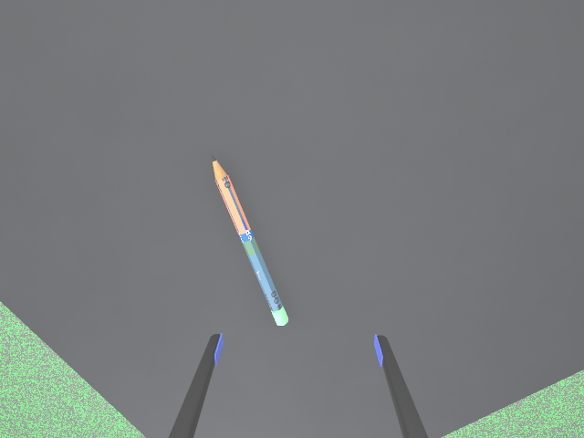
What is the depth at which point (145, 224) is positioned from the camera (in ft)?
0.873

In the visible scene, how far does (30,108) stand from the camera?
0.242 meters

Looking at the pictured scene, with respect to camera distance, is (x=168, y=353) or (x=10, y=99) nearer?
(x=10, y=99)

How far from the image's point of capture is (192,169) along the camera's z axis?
0.253 metres

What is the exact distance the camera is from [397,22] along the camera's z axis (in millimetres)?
222

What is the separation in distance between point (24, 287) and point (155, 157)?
6.10 inches

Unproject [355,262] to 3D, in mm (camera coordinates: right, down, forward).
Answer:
(48, 33, 273)

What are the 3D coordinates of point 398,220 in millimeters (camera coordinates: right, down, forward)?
(77, 1, 262)

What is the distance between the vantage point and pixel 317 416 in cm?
32.0

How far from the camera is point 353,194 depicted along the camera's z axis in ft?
0.841

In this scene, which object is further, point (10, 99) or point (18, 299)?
point (18, 299)

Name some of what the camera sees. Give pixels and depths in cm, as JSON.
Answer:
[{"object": "pencil", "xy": [249, 243], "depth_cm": 25.9}]

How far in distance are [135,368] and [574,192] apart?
365 millimetres

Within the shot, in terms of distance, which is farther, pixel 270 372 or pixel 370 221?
pixel 270 372

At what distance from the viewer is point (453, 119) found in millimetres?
239

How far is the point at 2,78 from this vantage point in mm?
236

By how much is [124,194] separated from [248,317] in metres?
0.132

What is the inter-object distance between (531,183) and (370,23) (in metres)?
0.155
